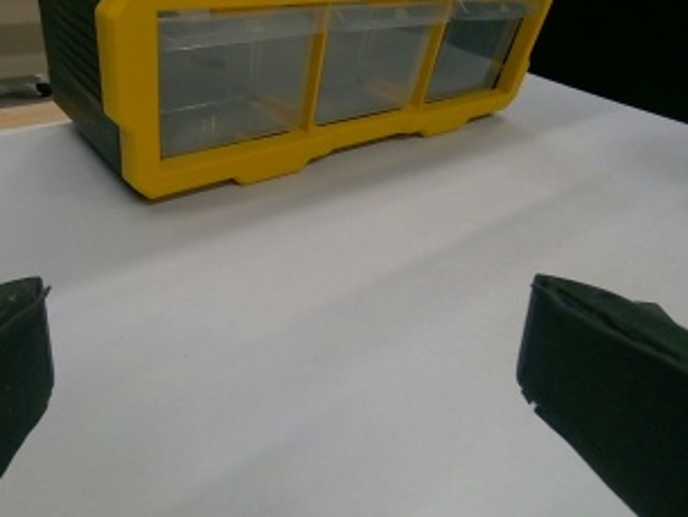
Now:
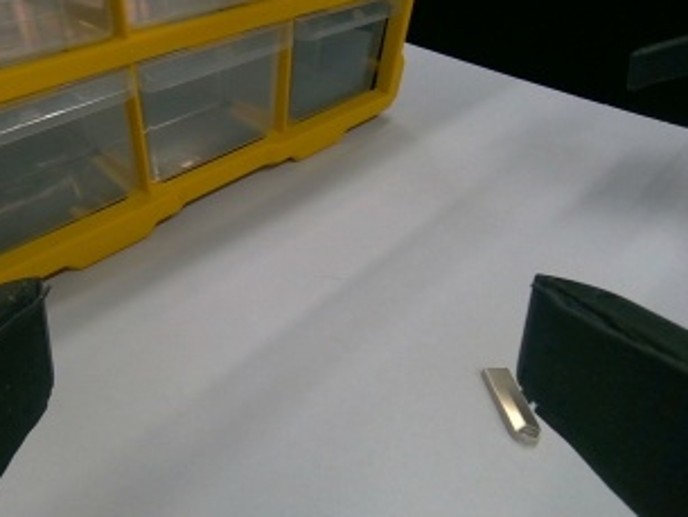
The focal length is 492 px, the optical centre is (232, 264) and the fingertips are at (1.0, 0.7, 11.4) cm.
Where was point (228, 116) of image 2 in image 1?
[363, 91]
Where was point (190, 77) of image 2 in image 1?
[369, 27]
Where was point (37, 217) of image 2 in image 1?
[211, 134]
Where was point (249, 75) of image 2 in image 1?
[391, 55]
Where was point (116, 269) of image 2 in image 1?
[272, 191]
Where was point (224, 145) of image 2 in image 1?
[370, 106]
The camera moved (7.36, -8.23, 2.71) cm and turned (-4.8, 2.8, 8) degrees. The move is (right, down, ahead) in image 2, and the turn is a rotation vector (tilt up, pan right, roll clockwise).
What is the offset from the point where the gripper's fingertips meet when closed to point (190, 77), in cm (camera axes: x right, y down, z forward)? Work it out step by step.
Match in image 1: (369, 27)
Lens distortion: small
Corrected for the turn = (369, 27) rotated by (4.8, -2.8, -8) degrees = (311, -39)
Shift in x = 311 - 190 = 121 px
Pixels from centre = 311 - 232 = 79 px
Depth = (focal length * move right - pixels from centre * move ahead) / shift = (492 * 7.36 - 79 * 2.71) / 121 = (3621.12 - 214.09) / 121 = 3407.03 / 121 = 28.2 cm
Right of the camera = (x - centre x) * depth / focal length = (190 - 232) * 28.2 / 492 = -2.4 cm
Down from the camera = (y - centre y) * depth / focal length = (77 - 264) * 28.2 / 492 = -10.7 cm
From the fingertips = (right, down, depth) - fingertips = (-2.4, -10.7, 28.2) - (1.0, 0.7, 11.4) = (-3.4, -11.4, 16.8) cm
Would the fingertips close on that exact spot? no
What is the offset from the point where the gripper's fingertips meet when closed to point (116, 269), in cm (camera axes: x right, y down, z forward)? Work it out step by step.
Match in image 1: (272, 191)
Lens distortion: small
Corrected for the turn = (272, 191) rotated by (4.8, -2.8, -8) degrees = (235, 145)
Shift in y = 145 - 269 = -124 px
Pixels from centre = 145 - 264 = -119 px
Depth = (focal length * move down - pixels from centre * move ahead) / shift = (492 * (-8.23) - (-119) * 2.71) / (-124) = (-4049.16 - (-322.49)) / (-124) = -3726.67 / (-124) = 30.1 cm
Right of the camera = (x - centre x) * depth / focal length = (116 - 232) * 30.1 / 492 = -7.1 cm
Down from the camera = (y - centre y) * depth / focal length = (269 - 264) * 30.1 / 492 = 0.3 cm
From the fingertips = (right, down, depth) - fingertips = (-7.1, 0.3, 30.1) - (1.0, 0.7, 11.4) = (-8.1, -0.4, 18.7) cm
Would the fingertips close on that exact spot? no
